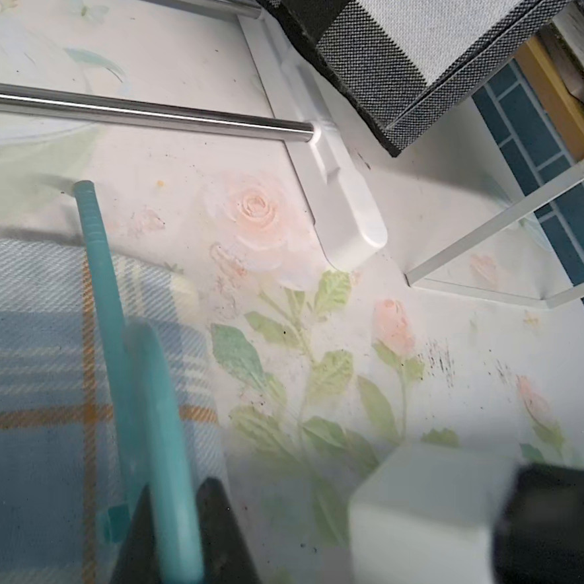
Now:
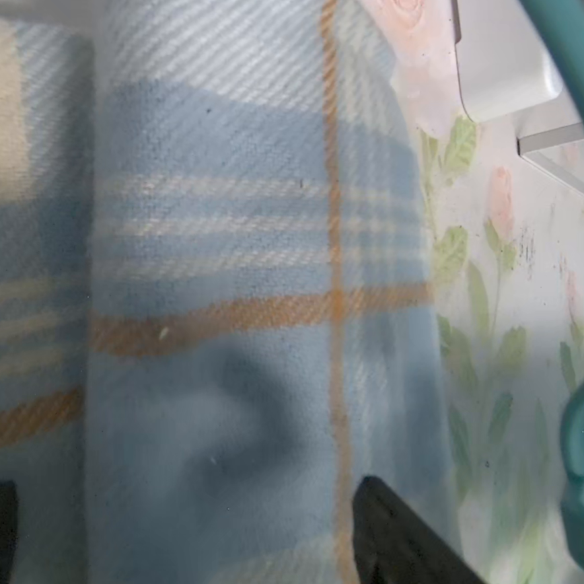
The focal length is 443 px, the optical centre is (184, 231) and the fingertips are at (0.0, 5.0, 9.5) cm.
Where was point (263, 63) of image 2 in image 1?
[42, 293]
